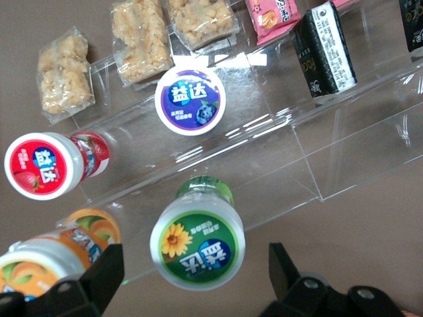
Query: how far left-right is the yellow flower at 175,240 relative to the hand
Tell me briefly.
Result: Should be 0.5 inches to the left.
Query: vertical offset of the yellow flower at 175,240 from the tool axis in the tool frame? Tell me briefly.
Result: 0.3 inches up in the wrist view.
